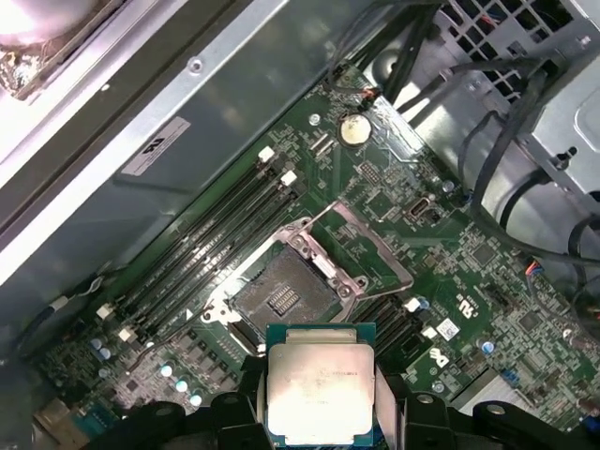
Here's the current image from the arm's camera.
(1) Could you estimate how far the spot at pixel (x=468, y=218) is from the camera? Use cm.
Solution: 25.6 centimeters.
(2) So how far away from us is the spot at pixel (x=71, y=172) in this picture? Use cm.
Solution: 10.4 centimeters.
(3) I want to know how far the spot at pixel (x=592, y=279) is from the camera. Use cm.
Solution: 25.3 centimeters.
